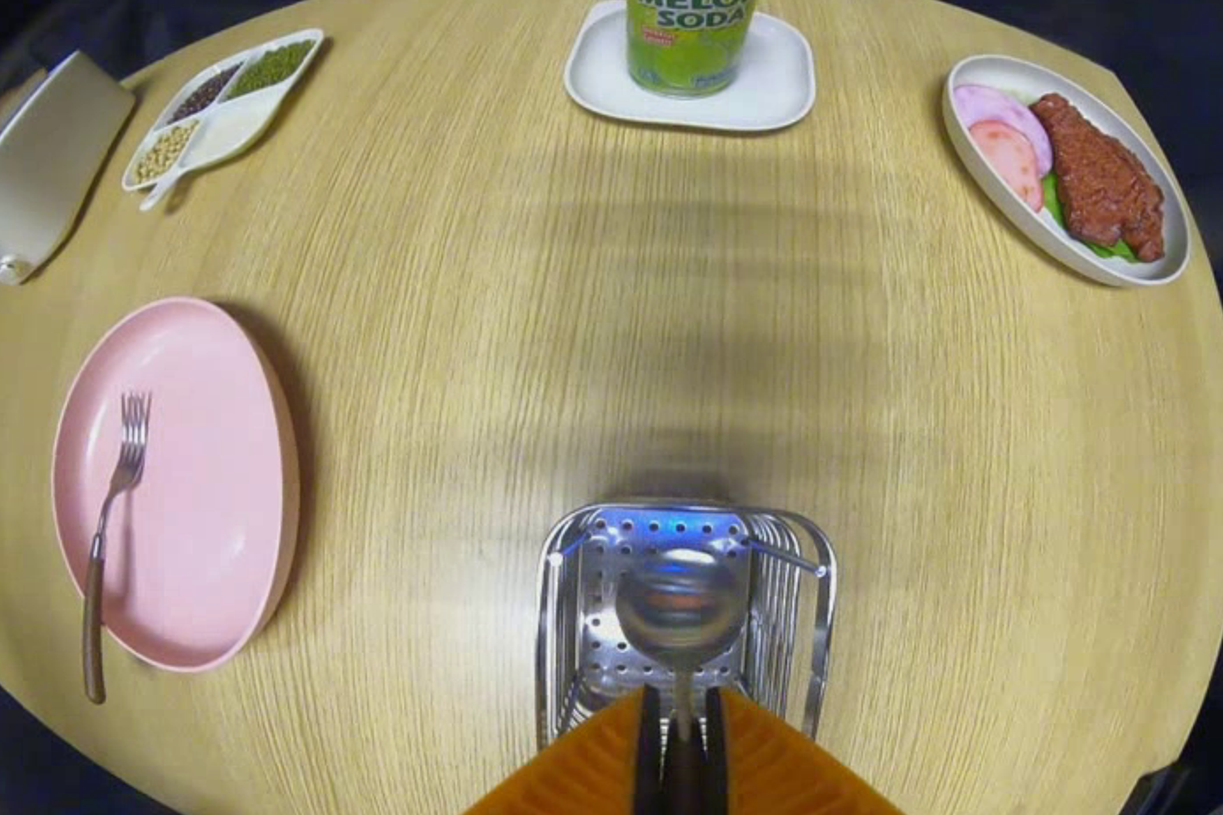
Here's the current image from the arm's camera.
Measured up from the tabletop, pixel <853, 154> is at 0.0 inches.
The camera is 9.4 inches above the tabletop.
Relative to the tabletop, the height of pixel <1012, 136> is 1.1 inches.
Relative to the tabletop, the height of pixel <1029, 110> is 1.2 inches.
